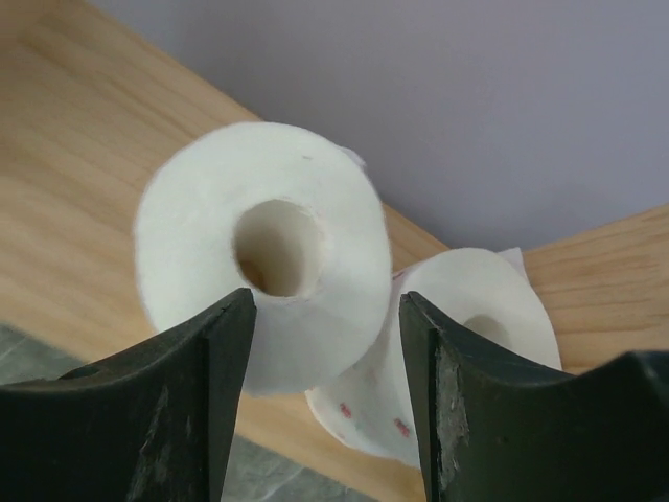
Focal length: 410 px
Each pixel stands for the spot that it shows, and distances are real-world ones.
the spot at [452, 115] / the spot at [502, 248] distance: 22.5 centimetres
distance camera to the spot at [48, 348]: 44.4 centimetres
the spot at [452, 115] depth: 40.0 centimetres
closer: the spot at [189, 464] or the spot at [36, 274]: the spot at [189, 464]
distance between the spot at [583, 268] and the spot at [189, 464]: 25.5 centimetres
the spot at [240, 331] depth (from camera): 13.1 centimetres
